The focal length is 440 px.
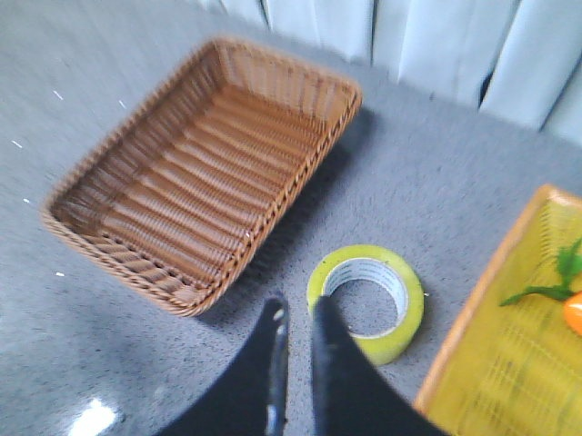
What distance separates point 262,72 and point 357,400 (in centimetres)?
56.7

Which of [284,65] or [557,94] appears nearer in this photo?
[557,94]

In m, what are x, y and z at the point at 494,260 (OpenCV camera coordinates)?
(0.181, 0.047, 0.406)

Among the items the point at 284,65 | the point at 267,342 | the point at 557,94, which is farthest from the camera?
the point at 284,65

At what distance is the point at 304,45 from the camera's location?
26.51 inches

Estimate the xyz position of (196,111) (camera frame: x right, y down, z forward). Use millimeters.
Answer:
(-137, -136, 625)

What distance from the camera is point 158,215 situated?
539mm

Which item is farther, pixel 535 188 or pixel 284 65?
pixel 284 65

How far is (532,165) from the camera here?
1.740 feet

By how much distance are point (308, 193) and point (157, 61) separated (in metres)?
0.354

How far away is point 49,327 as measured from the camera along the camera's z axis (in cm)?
49.0

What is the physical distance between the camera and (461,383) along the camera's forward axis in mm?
388

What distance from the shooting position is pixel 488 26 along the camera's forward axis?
46.2cm

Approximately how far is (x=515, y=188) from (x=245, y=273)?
32.4cm

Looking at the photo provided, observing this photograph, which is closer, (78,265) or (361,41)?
(78,265)

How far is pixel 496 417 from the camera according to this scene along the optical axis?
0.388m

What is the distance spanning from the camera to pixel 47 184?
23.60 inches

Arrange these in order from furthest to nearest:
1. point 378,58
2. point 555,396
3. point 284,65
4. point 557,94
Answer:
point 378,58
point 284,65
point 557,94
point 555,396

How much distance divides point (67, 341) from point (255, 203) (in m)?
0.252

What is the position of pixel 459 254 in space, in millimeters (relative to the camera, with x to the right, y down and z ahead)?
(179, 50, 483)

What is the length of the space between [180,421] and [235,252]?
439mm

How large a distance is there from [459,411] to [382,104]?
0.385 m

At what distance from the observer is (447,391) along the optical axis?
1.220 feet
